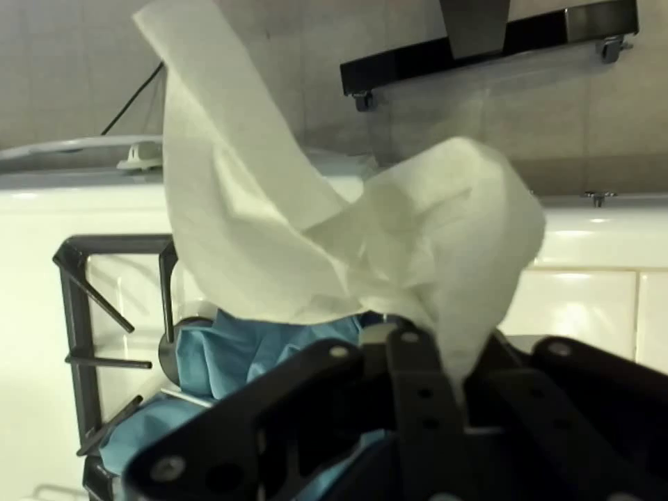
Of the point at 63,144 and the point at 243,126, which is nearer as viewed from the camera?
the point at 243,126

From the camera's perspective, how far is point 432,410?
9.3 centimetres

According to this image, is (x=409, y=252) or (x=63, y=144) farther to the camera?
(x=63, y=144)

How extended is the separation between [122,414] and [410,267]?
443 mm

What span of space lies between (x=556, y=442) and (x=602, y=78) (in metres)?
1.350

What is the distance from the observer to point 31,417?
55.8cm

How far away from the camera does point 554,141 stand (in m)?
1.263

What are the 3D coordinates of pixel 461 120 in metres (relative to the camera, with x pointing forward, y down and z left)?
(1.309, -0.333, -0.325)

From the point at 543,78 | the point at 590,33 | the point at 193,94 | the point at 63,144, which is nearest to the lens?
the point at 193,94

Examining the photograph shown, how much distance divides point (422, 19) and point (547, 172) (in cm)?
49.0

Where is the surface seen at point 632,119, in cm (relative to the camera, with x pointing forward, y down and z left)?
(121.4, -30.8, -70.0)

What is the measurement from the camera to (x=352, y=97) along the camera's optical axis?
1359 millimetres

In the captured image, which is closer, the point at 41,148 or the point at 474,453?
the point at 474,453

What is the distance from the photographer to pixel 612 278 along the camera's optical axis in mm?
363

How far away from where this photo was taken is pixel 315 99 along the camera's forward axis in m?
1.387

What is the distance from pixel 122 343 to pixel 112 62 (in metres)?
1.362

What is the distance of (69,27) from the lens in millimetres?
1619

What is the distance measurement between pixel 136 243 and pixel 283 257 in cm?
35.7

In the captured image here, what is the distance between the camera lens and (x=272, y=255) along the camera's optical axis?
6.44 inches

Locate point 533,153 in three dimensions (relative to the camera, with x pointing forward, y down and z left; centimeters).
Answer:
(127.9, -24.1, -49.5)

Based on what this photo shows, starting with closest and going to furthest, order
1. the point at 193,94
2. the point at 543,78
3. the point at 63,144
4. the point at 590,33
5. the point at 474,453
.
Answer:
the point at 474,453
the point at 193,94
the point at 63,144
the point at 590,33
the point at 543,78

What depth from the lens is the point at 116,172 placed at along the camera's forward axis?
1.766 ft
